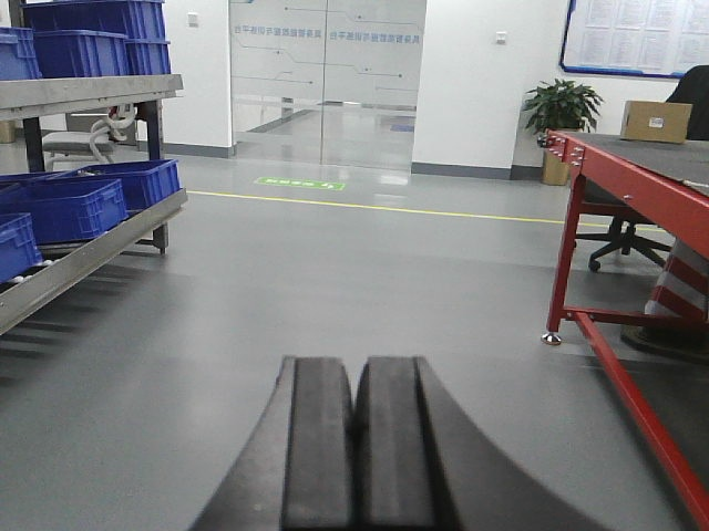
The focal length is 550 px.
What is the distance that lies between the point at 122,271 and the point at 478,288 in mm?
1643

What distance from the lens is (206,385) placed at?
5.620 ft

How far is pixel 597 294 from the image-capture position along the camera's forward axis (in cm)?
255.9

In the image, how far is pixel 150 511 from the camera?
1.245 meters

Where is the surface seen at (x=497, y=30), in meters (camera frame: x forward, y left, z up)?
(4.711, -1.201, 1.870)

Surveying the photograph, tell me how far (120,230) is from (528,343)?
5.190 feet

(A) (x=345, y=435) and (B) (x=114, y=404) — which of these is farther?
(B) (x=114, y=404)

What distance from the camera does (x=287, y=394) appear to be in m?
0.101

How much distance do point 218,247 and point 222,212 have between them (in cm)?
68.9

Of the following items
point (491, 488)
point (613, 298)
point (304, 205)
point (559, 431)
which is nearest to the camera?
point (491, 488)

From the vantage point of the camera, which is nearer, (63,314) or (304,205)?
(63,314)

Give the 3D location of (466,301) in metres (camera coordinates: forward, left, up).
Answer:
(2.411, -0.483, -0.228)

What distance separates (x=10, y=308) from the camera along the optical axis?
1.478 m

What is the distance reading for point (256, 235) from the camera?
314.2cm

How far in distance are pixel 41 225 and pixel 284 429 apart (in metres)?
2.120

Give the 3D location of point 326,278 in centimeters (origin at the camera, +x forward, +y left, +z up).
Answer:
(258.9, 14.2, -13.6)

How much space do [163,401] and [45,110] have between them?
2.952 feet

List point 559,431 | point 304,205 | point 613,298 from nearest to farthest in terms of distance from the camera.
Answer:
point 559,431, point 613,298, point 304,205

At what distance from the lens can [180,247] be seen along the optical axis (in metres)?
2.879

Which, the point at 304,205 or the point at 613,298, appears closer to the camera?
the point at 613,298

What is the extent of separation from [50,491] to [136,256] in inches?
62.31

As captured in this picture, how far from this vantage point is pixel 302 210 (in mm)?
3675

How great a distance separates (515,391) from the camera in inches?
69.87
